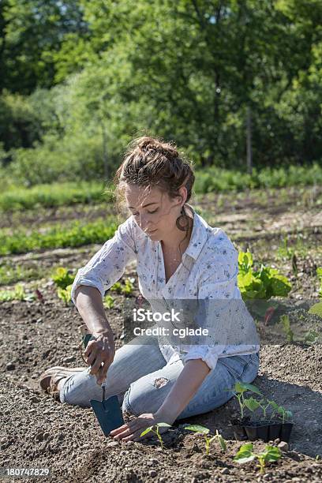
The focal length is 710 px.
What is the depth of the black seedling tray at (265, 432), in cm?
259.6
